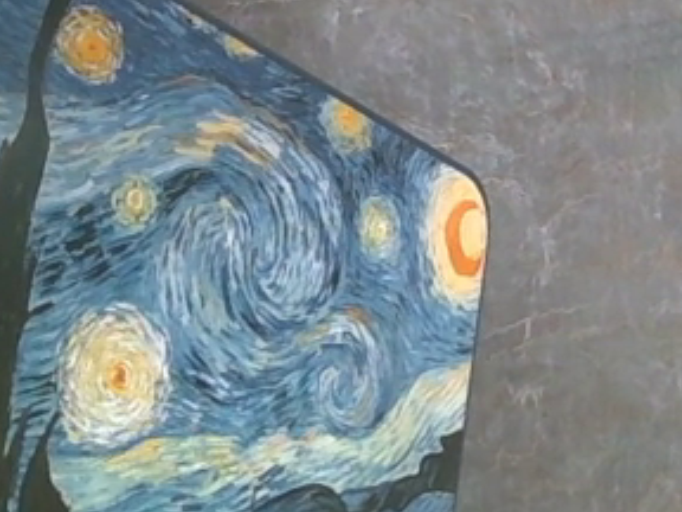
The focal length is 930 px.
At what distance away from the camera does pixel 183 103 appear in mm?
164

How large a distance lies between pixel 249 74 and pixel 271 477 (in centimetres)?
7.8

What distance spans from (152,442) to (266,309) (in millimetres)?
35

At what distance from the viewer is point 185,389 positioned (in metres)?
0.167

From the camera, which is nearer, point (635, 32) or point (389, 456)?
point (389, 456)

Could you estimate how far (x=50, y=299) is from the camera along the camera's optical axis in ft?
0.475

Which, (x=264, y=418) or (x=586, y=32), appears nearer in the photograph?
(x=264, y=418)

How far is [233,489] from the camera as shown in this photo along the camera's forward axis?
177 millimetres

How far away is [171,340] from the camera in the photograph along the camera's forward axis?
164 millimetres

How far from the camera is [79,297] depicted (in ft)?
0.488

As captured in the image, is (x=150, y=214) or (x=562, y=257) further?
(x=562, y=257)

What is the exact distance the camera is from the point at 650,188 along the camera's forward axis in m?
0.542

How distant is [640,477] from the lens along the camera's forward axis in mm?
525

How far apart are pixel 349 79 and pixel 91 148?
0.185m

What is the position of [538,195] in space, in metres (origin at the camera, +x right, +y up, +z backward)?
(0.090, 0.029, -0.434)

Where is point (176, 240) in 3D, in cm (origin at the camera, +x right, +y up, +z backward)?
(-2.9, 0.3, -16.5)

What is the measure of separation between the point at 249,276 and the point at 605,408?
13.90 inches

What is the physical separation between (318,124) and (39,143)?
0.223ft

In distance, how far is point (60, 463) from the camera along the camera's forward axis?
0.483 feet

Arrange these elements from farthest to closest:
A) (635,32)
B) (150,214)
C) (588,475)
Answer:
(635,32), (588,475), (150,214)

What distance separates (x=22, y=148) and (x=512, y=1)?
320 millimetres

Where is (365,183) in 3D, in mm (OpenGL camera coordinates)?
(5, 16, -207)

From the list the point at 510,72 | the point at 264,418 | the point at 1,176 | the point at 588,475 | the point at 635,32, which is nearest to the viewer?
the point at 1,176
